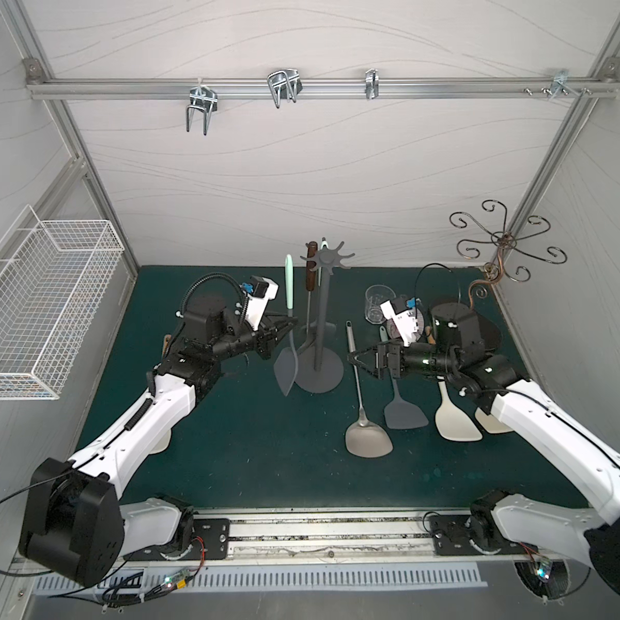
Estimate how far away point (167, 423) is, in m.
0.529
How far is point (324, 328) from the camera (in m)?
0.853
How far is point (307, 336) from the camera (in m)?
0.886
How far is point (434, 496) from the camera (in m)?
0.807
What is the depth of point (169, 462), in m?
0.830
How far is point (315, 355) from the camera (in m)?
0.937
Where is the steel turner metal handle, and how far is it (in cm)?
(361, 434), 88.5 cm
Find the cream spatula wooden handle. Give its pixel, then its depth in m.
(453, 423), 0.883 m
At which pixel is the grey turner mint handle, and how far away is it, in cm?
(400, 414), 89.9 cm
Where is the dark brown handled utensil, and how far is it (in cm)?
(311, 246), 70.8 cm
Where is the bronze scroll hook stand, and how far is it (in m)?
(508, 242), 0.853 m
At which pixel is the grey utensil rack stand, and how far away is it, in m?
(310, 363), 0.994 m
